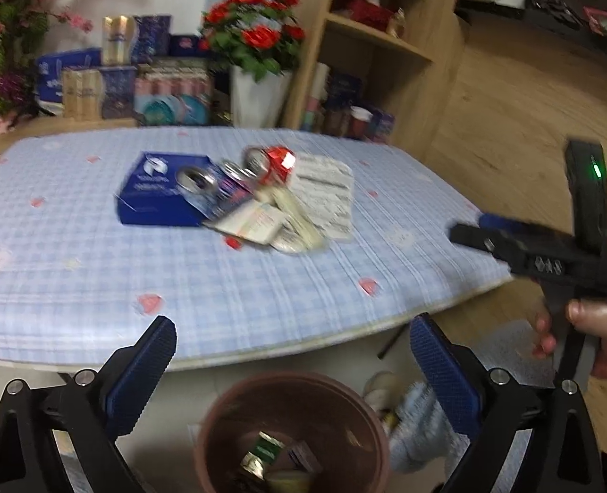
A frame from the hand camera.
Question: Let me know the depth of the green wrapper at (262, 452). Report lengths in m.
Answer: roughly 0.480 m

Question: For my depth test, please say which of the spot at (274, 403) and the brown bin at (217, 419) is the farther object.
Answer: the spot at (274, 403)

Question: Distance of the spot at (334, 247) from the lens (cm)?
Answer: roughly 40.2 cm

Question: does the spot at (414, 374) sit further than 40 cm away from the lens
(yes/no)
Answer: yes

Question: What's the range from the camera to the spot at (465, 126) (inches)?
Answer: roughly 31.7 in

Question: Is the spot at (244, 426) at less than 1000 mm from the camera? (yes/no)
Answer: yes

